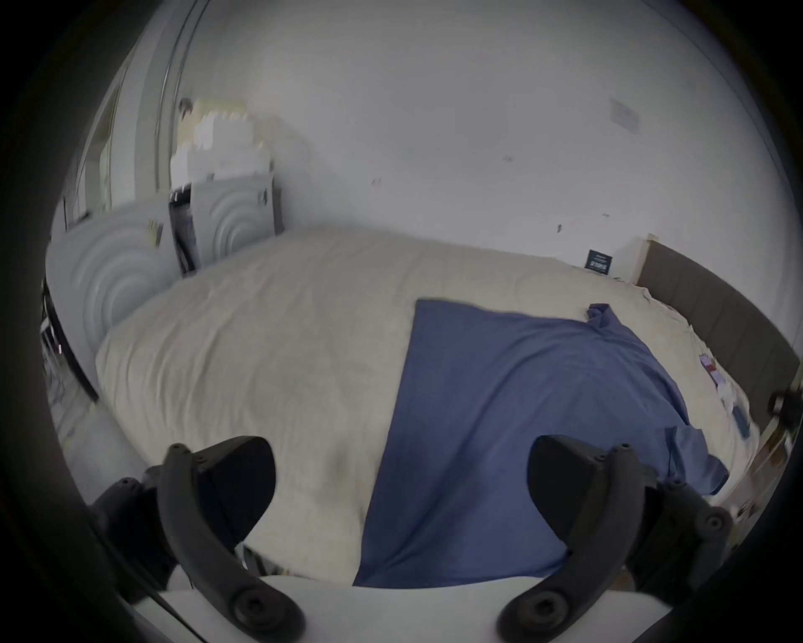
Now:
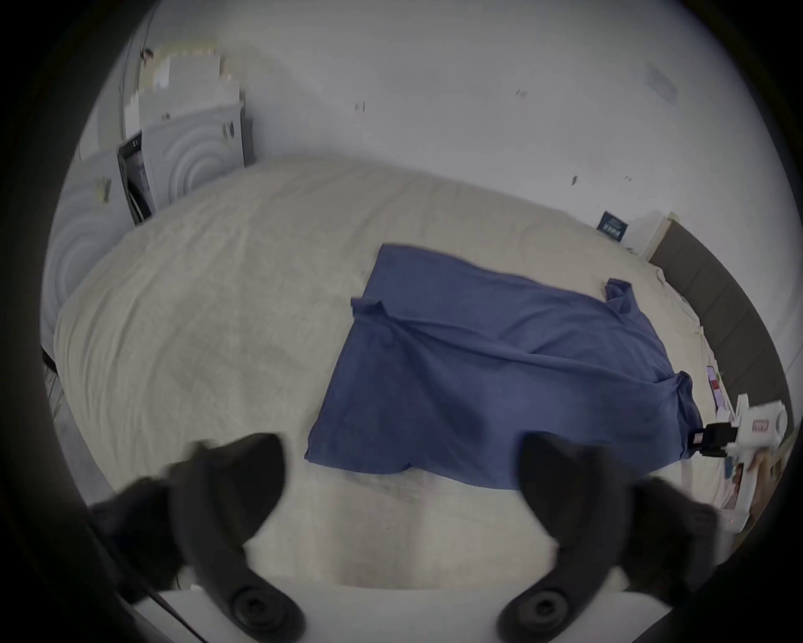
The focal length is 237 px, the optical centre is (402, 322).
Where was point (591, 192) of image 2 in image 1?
[575, 235]
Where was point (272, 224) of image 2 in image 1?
[329, 284]
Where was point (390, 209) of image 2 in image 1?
[416, 273]
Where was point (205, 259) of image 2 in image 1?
[280, 307]
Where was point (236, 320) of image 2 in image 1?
[325, 347]
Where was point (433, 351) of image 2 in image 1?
[462, 360]
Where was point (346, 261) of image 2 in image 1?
[394, 311]
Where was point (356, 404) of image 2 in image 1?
[420, 390]
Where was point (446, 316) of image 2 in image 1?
[468, 341]
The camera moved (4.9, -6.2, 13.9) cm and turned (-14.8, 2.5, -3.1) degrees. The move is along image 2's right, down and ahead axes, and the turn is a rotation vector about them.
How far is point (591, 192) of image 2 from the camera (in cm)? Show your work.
In image 1: (575, 235)
Lens distortion: too large to triangulate
Depth ≈ 74.1 cm
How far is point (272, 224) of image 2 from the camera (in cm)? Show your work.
In image 1: (329, 284)
Lens distortion: too large to triangulate
Depth ≈ 38.3 cm
